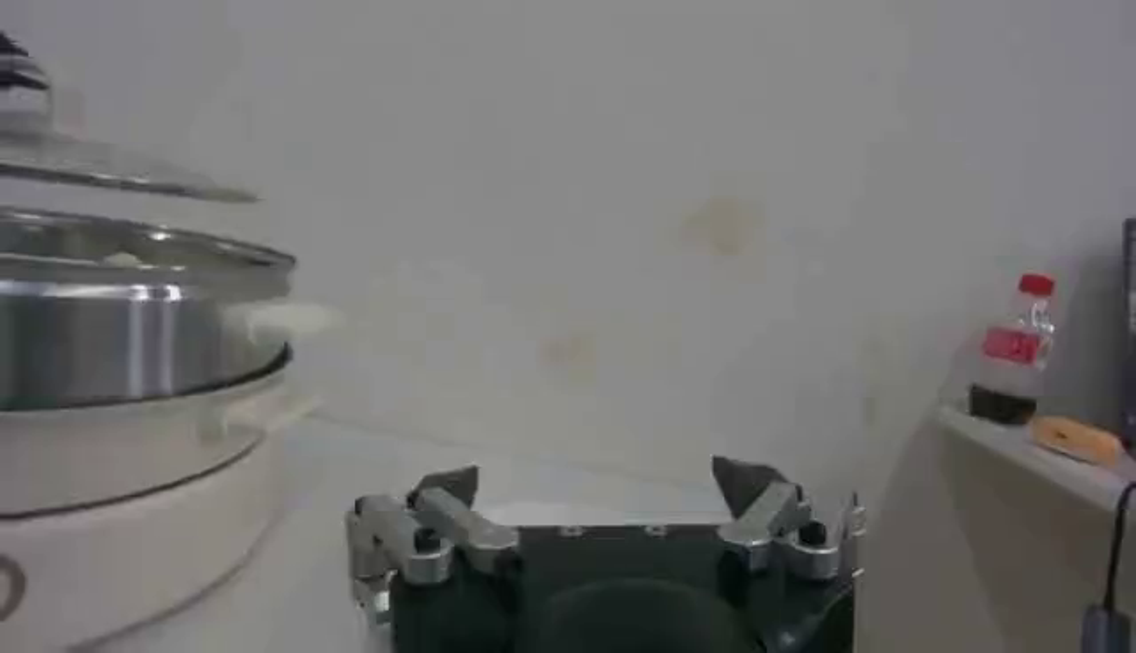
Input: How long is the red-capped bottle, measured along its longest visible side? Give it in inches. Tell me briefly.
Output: 6.5 inches or so.
